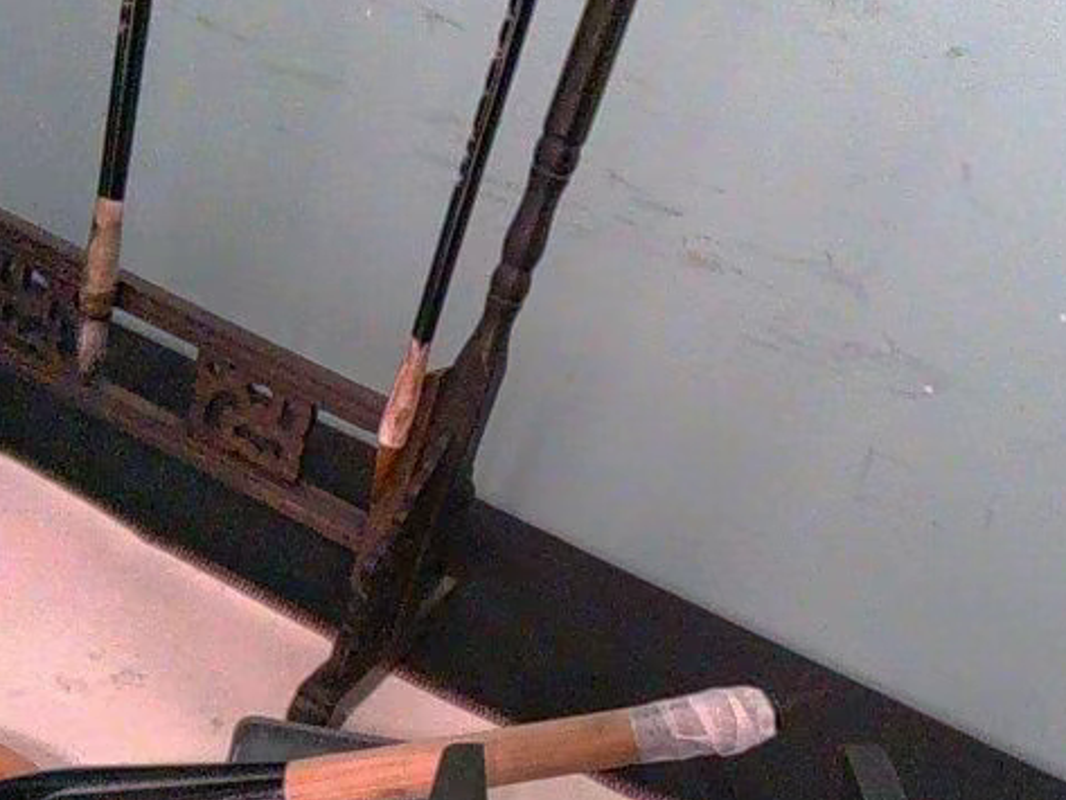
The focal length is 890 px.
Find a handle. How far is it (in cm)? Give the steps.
Position in the image: (731, 717)
Edges: (285, 785), (773, 714)
Size in the image = √((773 − 285)² + (785 − 714)²) = 493 px
Real size ≈ 11.5 cm
Distance from the camera = focal length × real size / size in the image = 890 × 11.5 / 493 = 20.8 cm
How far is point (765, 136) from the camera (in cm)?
39.5
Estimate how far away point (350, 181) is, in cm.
45.8
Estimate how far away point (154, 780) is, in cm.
19.8
